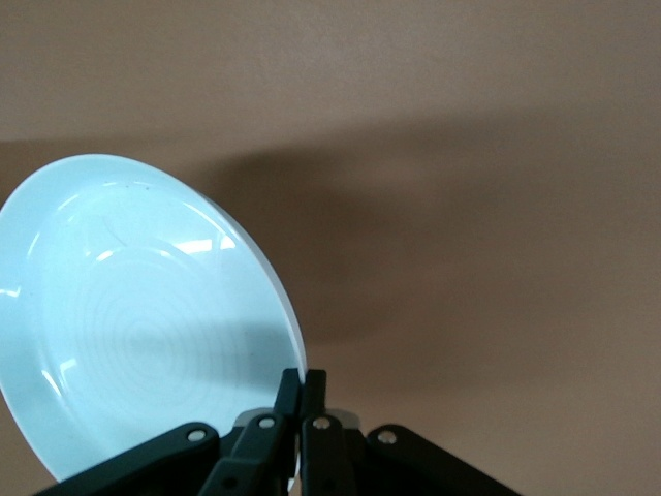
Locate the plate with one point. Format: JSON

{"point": [133, 321]}

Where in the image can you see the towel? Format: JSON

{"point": null}

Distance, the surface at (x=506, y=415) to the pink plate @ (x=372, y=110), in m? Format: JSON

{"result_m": null}

